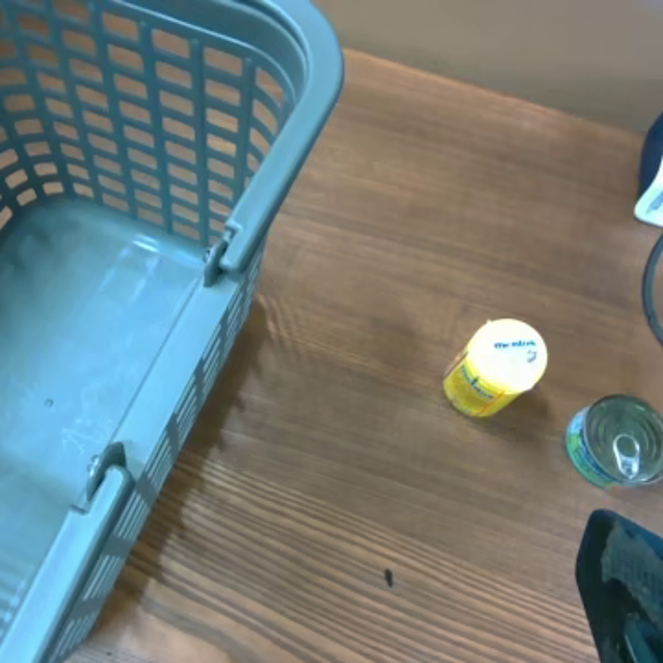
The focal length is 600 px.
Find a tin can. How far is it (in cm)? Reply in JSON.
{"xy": [617, 431], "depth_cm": 48.4}
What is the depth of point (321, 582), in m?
0.459
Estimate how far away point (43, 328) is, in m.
0.501
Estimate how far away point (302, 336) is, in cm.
54.4
